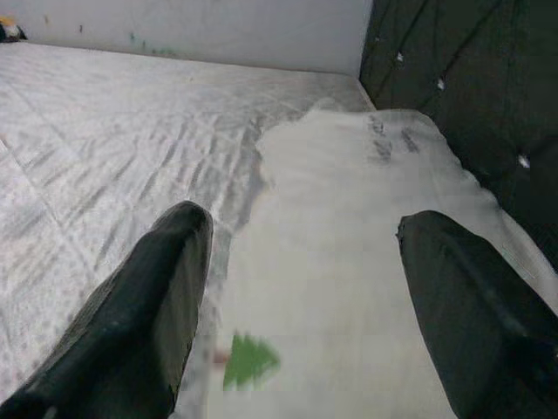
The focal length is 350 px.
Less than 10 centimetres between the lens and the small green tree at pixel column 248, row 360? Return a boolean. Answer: False
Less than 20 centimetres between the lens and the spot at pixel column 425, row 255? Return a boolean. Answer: True
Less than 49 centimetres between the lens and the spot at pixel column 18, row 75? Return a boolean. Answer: False
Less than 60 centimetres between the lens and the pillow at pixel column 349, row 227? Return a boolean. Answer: True
